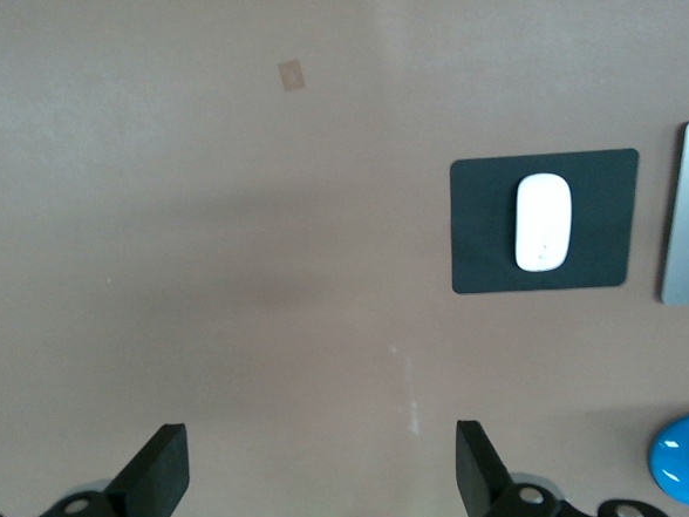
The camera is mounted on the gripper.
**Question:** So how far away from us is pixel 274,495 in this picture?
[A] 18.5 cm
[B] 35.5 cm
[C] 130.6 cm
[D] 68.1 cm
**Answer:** D

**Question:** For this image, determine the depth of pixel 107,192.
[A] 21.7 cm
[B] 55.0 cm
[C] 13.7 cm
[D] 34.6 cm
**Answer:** B

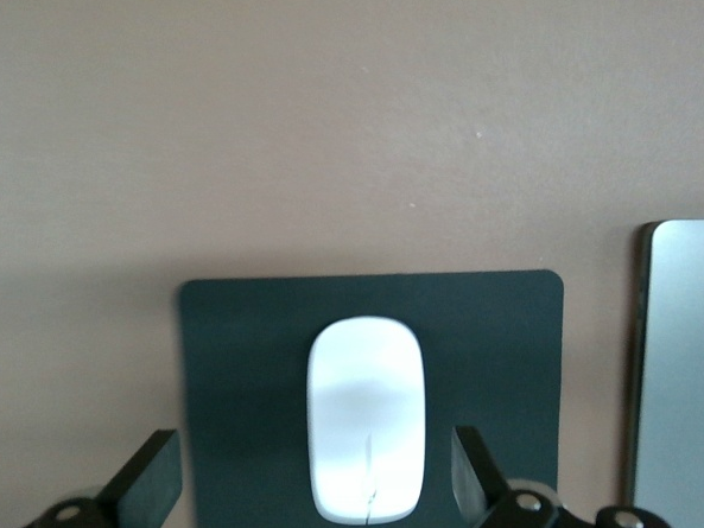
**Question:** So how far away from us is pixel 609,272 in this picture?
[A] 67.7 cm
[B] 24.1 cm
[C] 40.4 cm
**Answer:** B

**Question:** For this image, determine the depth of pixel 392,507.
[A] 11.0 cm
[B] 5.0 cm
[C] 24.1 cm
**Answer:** C

